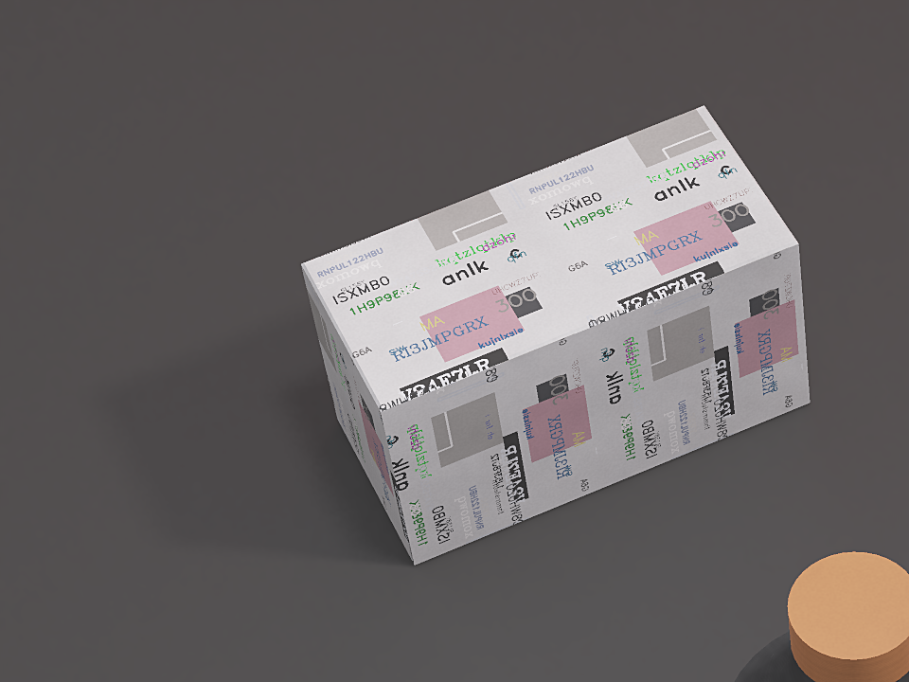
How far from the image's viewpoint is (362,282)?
0.984 metres

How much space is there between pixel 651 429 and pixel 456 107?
0.168 meters

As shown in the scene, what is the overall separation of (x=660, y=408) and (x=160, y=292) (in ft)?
0.592

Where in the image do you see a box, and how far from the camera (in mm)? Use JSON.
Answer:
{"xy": [561, 332], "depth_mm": 963}

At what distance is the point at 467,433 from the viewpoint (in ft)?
3.197

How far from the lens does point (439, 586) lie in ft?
3.286

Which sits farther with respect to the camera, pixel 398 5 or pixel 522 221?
pixel 398 5

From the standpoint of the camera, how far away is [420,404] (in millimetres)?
958

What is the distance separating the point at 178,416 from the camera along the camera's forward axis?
41.58 inches

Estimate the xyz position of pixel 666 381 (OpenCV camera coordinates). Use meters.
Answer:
(0.061, 0.012, 0.994)

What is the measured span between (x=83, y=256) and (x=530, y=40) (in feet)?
0.545

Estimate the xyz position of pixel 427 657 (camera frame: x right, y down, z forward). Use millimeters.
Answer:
(-8, 91, 986)

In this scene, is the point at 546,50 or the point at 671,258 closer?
the point at 671,258

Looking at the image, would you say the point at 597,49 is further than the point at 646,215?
Yes

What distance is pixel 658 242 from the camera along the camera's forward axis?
98.0 cm

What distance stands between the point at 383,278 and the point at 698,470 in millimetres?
113

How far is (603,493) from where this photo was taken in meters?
1.017

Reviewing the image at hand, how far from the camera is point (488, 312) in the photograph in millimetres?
971
